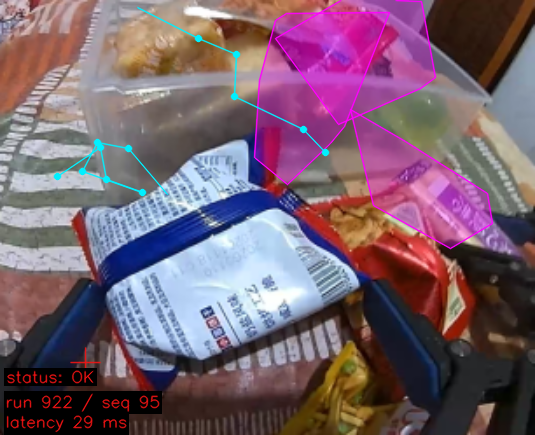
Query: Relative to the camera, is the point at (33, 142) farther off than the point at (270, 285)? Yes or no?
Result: Yes
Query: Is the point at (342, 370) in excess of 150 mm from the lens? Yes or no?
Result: No
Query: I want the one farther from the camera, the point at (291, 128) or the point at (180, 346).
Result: point at (291, 128)
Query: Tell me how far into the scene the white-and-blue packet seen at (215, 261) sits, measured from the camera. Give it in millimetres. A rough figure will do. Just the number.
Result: 101
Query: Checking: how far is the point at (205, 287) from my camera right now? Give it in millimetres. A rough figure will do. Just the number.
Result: 98
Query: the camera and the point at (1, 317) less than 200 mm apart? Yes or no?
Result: Yes
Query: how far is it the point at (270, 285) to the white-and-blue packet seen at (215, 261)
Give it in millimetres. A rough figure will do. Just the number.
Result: 20
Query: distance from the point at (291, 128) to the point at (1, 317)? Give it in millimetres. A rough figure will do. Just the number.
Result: 165
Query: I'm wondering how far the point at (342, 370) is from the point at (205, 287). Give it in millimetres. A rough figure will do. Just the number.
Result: 59
